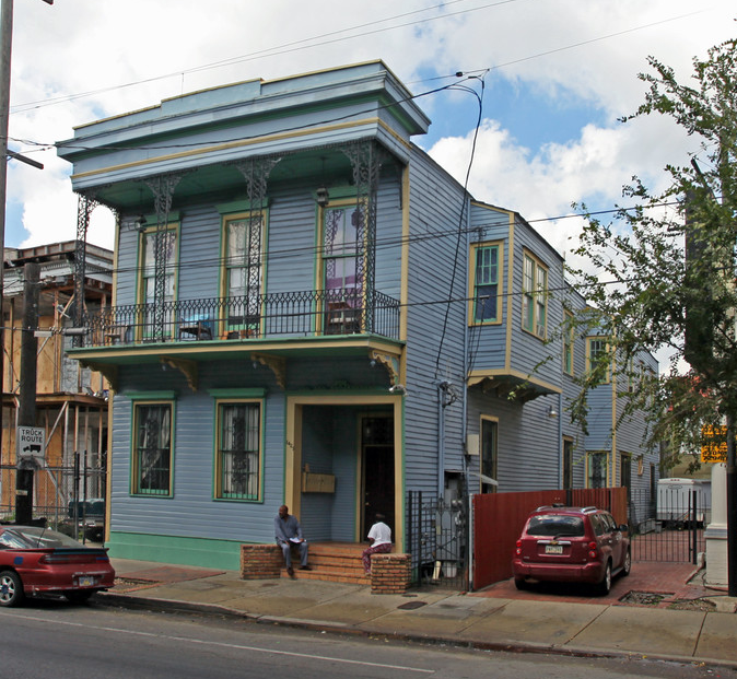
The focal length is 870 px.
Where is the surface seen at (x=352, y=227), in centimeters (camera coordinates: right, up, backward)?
(-32, 227, -1772)

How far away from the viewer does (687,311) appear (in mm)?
11450

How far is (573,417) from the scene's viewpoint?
40.9 feet

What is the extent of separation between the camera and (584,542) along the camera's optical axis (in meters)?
14.8

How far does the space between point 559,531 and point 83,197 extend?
12.5m

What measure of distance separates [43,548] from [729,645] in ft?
32.9

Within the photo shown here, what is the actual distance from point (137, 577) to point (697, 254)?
37.5 ft

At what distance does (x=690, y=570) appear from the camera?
18.7m

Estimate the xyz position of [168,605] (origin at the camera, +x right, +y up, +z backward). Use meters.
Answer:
(-3.27, -4.35, -14.33)

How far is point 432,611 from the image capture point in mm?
13726

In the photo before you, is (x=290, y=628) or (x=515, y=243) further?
(x=515, y=243)

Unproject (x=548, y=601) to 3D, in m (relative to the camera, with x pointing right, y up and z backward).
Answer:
(2.97, -4.33, -14.54)

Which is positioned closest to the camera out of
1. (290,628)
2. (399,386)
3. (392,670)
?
(392,670)

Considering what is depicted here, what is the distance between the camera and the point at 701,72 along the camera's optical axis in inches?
477

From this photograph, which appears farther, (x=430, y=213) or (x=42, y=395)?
(x=42, y=395)

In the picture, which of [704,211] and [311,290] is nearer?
[704,211]

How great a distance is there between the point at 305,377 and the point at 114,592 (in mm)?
5347

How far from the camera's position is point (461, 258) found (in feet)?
63.3

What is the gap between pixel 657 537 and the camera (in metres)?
26.6

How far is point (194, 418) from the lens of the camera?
61.5 ft

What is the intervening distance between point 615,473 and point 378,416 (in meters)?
15.9

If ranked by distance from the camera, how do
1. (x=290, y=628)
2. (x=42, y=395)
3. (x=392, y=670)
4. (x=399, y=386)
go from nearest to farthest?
1. (x=392, y=670)
2. (x=290, y=628)
3. (x=399, y=386)
4. (x=42, y=395)

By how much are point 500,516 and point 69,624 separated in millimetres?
8378
